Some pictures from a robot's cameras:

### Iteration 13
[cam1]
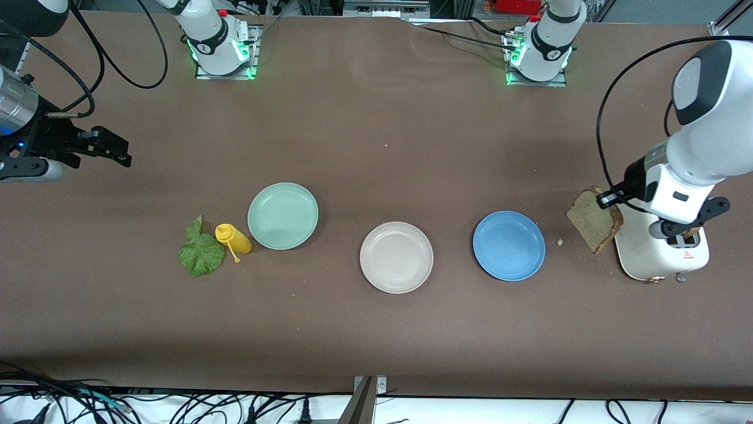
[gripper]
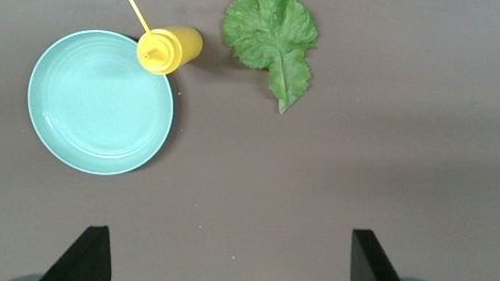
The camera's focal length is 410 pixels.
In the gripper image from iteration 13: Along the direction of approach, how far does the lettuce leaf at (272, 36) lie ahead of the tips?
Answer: Counting only the direction the gripper points, the lettuce leaf at (272, 36) is ahead of the jaw tips by 39 cm.

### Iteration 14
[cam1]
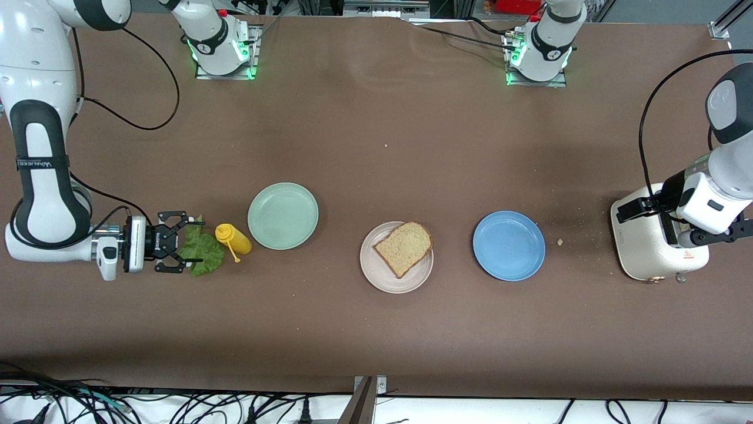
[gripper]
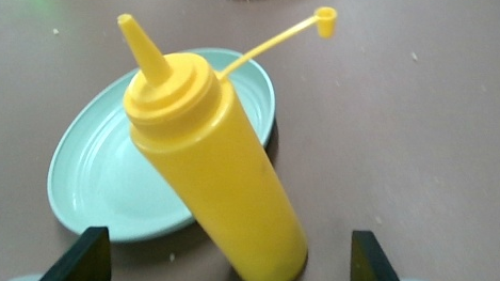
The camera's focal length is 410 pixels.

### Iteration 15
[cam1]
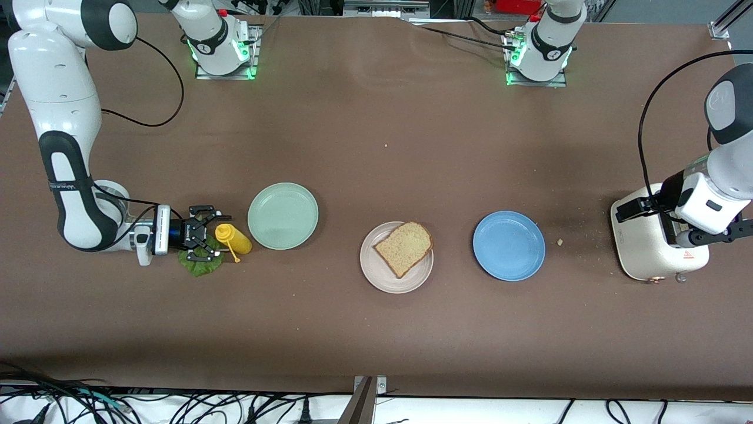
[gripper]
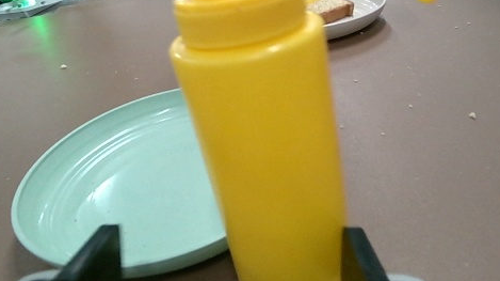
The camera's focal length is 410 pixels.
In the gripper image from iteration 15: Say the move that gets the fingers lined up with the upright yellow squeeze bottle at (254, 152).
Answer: Before approaching the upright yellow squeeze bottle at (254, 152), the arm must first move 1 cm to the right and 5 cm up.
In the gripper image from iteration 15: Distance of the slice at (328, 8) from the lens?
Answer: Looking through the camera, the slice at (328, 8) is about 54 cm away.
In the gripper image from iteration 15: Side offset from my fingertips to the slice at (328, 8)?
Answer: The lateral shift required before the jaws line up with the slice at (328, 8) is 10 cm to the right.
